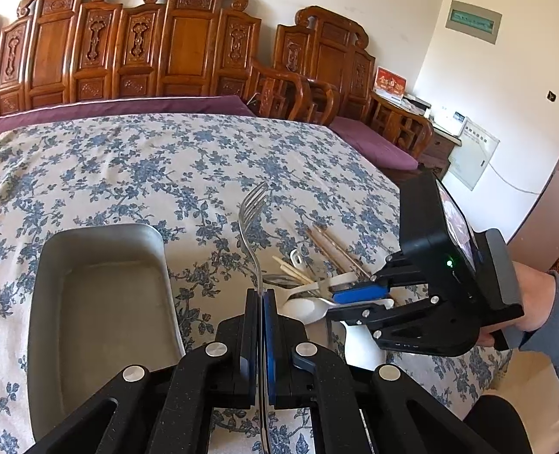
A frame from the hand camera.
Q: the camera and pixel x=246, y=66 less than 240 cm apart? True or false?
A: true
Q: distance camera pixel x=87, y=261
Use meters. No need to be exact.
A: 0.22
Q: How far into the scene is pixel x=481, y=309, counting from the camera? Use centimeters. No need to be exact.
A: 13
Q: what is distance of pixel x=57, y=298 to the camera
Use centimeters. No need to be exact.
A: 18
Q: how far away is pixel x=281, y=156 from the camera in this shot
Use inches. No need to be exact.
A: 22
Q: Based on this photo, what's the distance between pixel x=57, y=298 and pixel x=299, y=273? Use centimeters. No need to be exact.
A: 26
